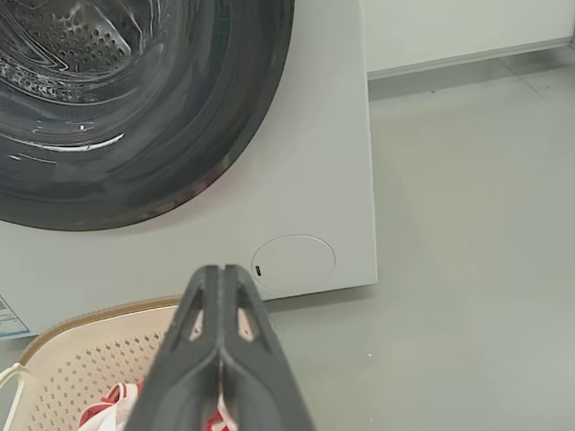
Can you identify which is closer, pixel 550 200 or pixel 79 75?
pixel 79 75

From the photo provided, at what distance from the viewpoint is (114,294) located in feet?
2.092

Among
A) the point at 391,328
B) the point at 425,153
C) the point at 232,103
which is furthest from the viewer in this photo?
the point at 425,153

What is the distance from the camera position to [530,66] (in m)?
1.223

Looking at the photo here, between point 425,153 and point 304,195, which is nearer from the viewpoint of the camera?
point 304,195

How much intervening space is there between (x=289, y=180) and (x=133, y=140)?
0.591 ft

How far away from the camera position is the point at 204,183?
530mm

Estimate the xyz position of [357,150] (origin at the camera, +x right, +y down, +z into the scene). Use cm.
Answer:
(7.7, -7.1, 55.0)

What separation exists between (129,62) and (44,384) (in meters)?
0.372

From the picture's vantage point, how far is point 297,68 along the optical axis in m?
0.493

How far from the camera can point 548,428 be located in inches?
19.43

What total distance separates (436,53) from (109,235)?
84.5cm

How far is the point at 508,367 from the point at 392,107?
781 mm

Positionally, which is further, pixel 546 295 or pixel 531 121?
pixel 531 121

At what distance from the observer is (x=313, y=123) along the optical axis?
1.725 ft

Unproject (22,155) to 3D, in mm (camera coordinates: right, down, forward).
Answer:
(-293, -68, 511)

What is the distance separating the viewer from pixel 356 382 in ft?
1.902

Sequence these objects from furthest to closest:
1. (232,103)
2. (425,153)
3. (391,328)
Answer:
(425,153) > (391,328) > (232,103)

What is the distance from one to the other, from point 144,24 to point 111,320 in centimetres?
32.1

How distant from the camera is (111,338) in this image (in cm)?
52.9

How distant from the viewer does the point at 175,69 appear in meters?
0.485

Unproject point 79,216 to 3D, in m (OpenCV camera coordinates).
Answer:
(-0.239, 0.001, 0.530)

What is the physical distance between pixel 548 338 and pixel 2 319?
0.741 meters
